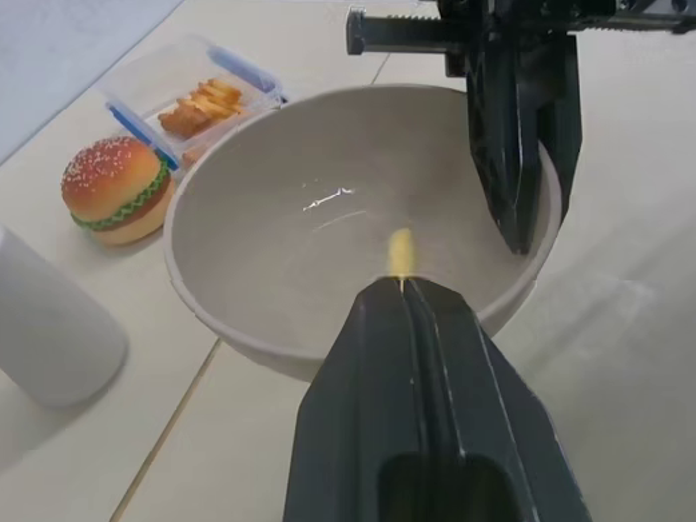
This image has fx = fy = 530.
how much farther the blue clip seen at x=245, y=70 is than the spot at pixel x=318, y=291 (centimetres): 36.4
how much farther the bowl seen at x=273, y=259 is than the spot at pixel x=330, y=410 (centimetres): 14.0
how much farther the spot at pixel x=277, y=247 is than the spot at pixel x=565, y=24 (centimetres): 5.0
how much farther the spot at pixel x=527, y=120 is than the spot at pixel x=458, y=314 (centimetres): 8.7
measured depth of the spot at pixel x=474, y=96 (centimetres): 17.7
